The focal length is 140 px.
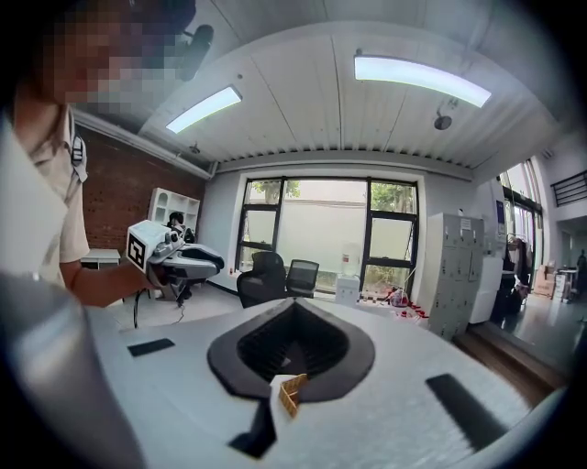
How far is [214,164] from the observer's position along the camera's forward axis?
2946mm

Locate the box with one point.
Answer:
[293,392]

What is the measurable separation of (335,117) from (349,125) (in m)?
0.24

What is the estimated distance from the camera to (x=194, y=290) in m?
2.47

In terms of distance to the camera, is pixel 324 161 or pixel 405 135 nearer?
pixel 405 135

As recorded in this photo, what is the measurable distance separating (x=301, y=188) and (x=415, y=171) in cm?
220.1

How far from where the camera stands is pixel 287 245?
9.042 ft

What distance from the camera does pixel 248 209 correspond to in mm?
3114

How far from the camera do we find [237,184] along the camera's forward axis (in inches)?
115.50

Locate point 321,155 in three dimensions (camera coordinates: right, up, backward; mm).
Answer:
(466, 1374, -2256)

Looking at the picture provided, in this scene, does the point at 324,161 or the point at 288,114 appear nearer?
the point at 288,114

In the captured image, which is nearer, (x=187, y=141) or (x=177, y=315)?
(x=177, y=315)

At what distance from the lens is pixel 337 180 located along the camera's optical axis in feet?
8.48

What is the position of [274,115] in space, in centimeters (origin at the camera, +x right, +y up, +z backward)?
(-28.1, 159.9, -155.8)

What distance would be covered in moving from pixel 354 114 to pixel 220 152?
2.66 metres

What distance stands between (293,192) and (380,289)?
2522 mm

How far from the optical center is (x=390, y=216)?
2.21 metres

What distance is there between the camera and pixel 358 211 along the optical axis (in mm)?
2422
